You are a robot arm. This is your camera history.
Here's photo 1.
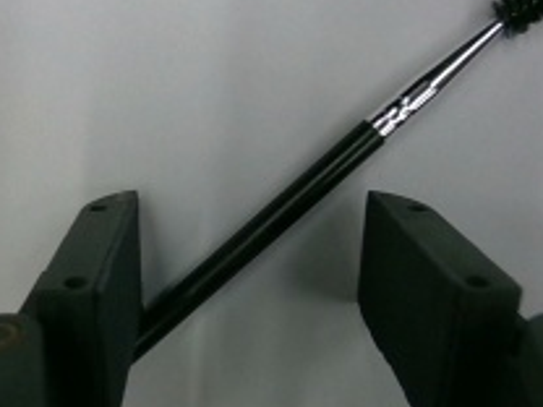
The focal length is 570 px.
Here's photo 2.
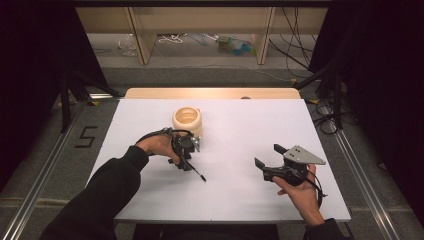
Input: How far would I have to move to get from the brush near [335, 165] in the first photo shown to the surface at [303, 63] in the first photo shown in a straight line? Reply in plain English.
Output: 2.0 cm
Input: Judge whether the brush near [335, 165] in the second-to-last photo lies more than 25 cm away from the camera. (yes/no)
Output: No.
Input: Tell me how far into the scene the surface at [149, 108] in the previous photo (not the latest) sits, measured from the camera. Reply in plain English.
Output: 10.5 cm, roughly.
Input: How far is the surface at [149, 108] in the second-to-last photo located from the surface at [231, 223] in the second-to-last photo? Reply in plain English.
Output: roughly 2.7 cm
